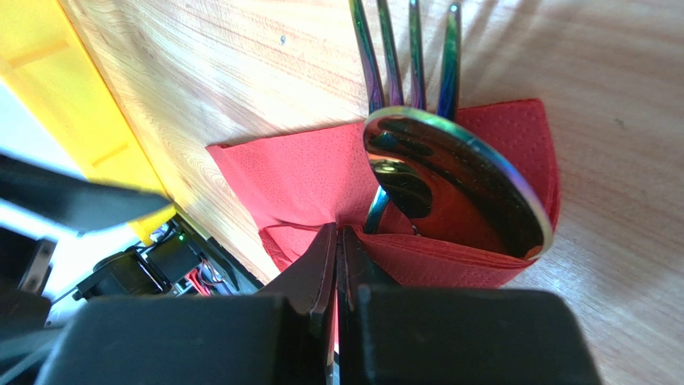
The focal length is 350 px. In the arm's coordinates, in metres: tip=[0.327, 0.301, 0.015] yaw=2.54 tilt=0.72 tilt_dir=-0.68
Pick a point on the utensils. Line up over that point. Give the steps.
Utensils: pixel (449, 185)
Spot straight below the gripper: (342, 224)
Gap right in the picture ≈ 0.041 m
Gap up in the picture ≈ 0.060 m
Picture right, in the arm's axes = (cos(yaw), sin(yaw)) = (cos(2.54), sin(2.54)) = (-0.824, 0.566)
Picture up, in the arm's axes = (-sin(yaw), cos(yaw)) = (-0.566, -0.824)
Move = gap right × picture right + gap up × picture up = 0.041 × (-0.824, 0.566) + 0.060 × (-0.566, -0.824) = (-0.068, -0.026) m
Target = tip + move = (0.327, 0.301) + (-0.068, -0.026) = (0.259, 0.275) m
Distance to move = √((-0.068)² + (-0.026)²) = 0.073 m
Lined up to begin with (within 0.02 m)? 0.073 ≥ 0.02, so no
